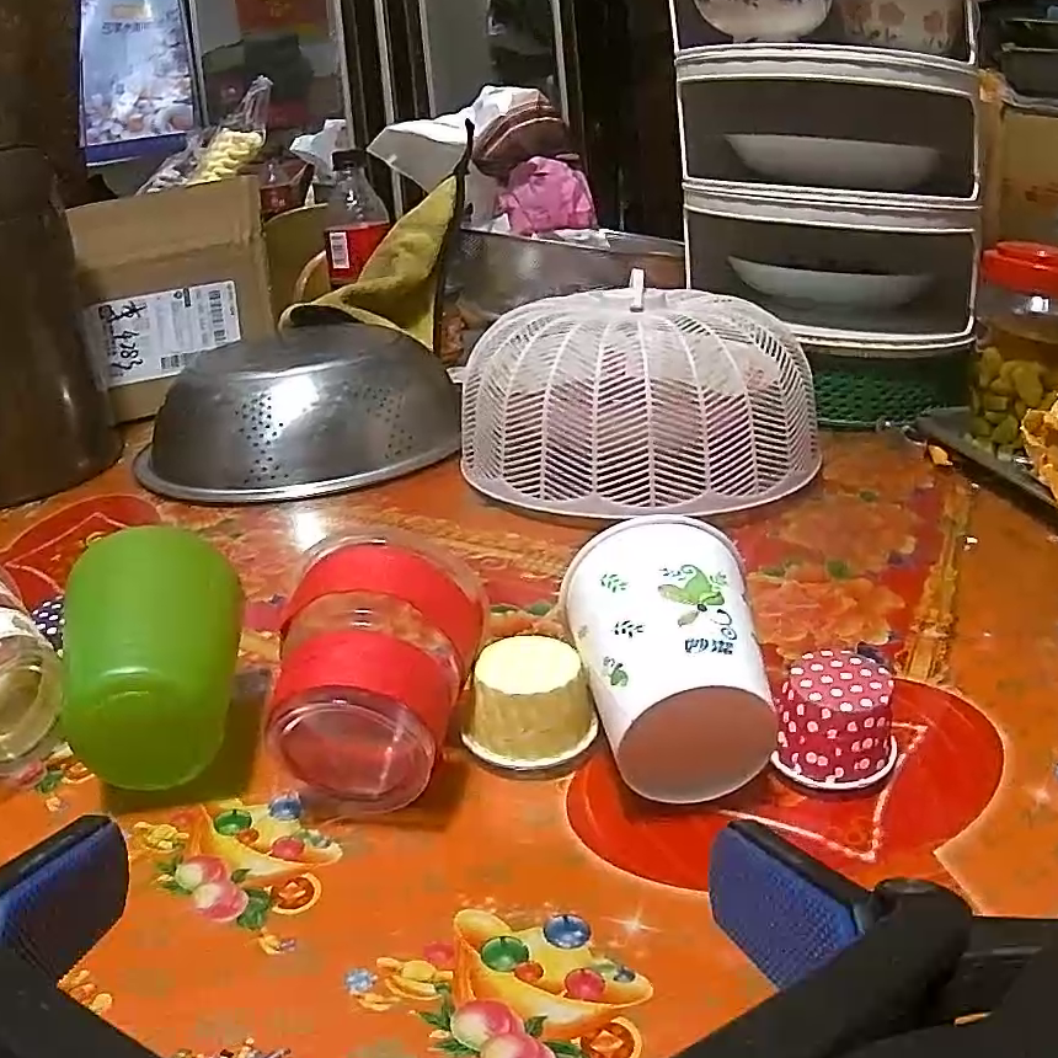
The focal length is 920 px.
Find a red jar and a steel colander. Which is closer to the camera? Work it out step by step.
Red jar: at (380, 623), depth ≈ 28.6 cm
Steel colander: at (311, 411), depth ≈ 56.9 cm
Depths: 28.6 < 56.9
Answer: red jar
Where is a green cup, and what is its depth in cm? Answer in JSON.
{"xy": [155, 600], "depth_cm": 31.1}
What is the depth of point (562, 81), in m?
1.146
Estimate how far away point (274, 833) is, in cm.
29.6
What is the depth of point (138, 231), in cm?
68.6
